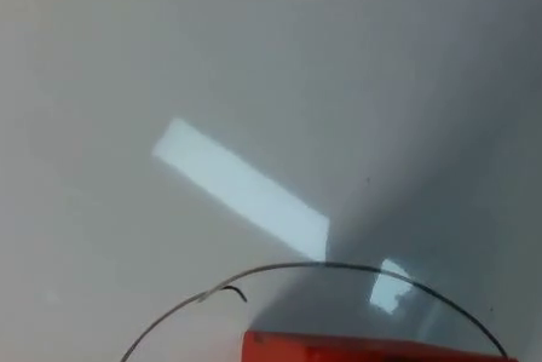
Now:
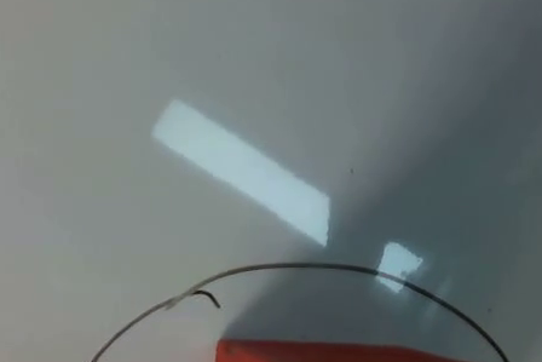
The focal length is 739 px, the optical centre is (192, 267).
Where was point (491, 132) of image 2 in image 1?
[492, 146]
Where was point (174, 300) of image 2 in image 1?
[205, 294]
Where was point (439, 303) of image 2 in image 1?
[445, 301]
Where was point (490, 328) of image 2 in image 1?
[491, 325]
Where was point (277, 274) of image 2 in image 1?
[298, 272]
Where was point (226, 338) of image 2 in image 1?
[252, 330]
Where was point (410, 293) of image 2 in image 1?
[419, 292]
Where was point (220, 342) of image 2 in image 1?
[247, 333]
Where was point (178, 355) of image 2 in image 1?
[207, 346]
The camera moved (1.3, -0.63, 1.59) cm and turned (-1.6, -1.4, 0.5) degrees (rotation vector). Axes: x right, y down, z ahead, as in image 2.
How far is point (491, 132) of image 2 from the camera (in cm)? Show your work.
Same point in image 1: (492, 146)
Lens distortion: small
Without the rotation = (492, 146) rotated by (1.6, 1.4, -0.5) degrees = (514, 121)
Disparity in x = 514 − 491 = 23 px
Pixels from centre = 514 − 192 = 322 px
Depth = (focal length × move right − pixels from centre × move ahead) ÷ disparity = (739 × 1.3 − 322 × 1.59) ÷ 23 = (960.7 − 511.98) ÷ 23 = 448.72 ÷ 23 = 19.5 cm
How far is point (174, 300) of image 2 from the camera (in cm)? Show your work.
Same point in image 1: (205, 294)
Lens distortion: small
Without the rotation = (205, 294) rotated by (1.6, 1.4, -0.5) degrees = (223, 273)
Disparity in x = 223 − 174 = 49 px
Pixels from centre = 223 − 192 = 31 px
Depth = (focal length × move right − pixels from centre × move ahead) ÷ disparity = (739 × 1.3 − 31 × 1.59) ÷ 49 = (960.7 − 49.29) ÷ 49 = 911.41 ÷ 49 = 18.6 cm
